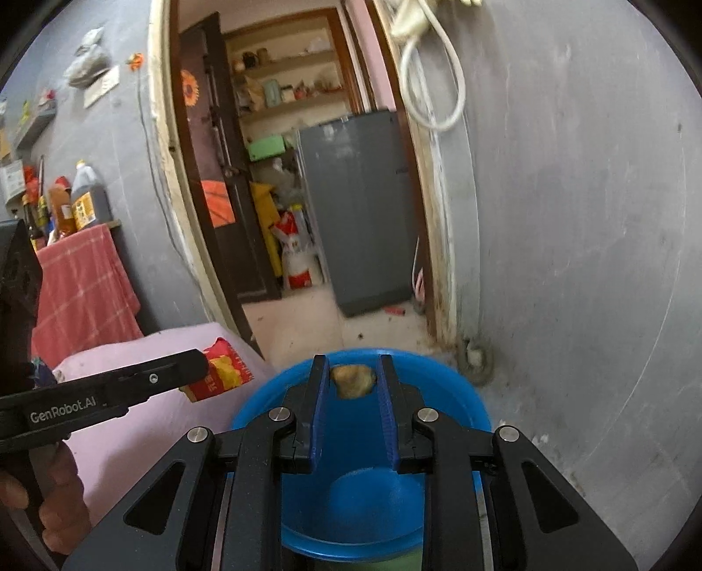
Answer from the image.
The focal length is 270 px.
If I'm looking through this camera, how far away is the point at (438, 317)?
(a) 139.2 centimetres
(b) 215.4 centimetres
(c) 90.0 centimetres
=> (c) 90.0 centimetres
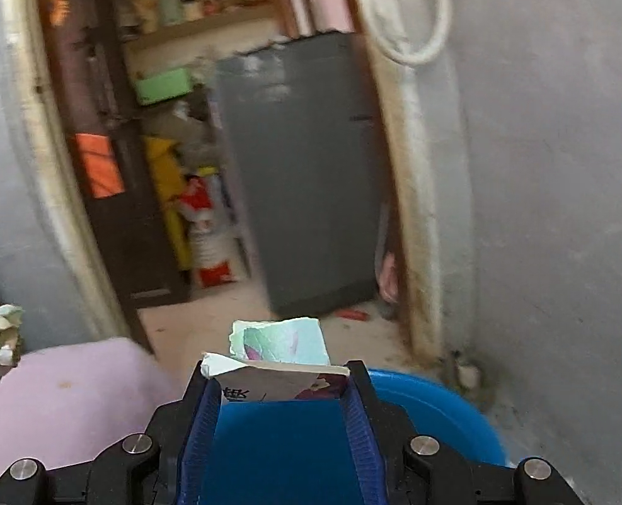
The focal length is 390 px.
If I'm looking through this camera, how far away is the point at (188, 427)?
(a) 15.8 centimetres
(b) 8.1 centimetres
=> (b) 8.1 centimetres
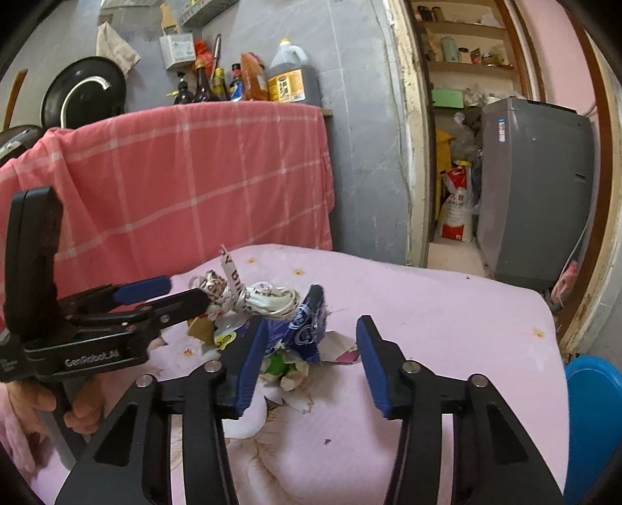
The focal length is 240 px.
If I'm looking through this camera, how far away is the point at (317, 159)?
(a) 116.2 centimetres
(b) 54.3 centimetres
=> (b) 54.3 centimetres
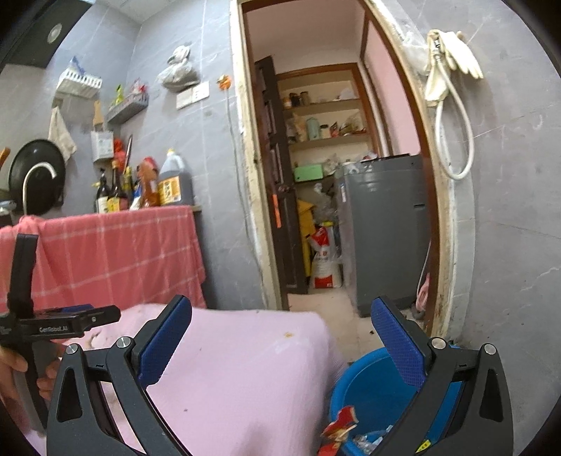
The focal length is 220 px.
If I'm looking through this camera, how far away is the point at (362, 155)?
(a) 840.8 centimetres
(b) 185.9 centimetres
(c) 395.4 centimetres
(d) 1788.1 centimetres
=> (b) 185.9 centimetres
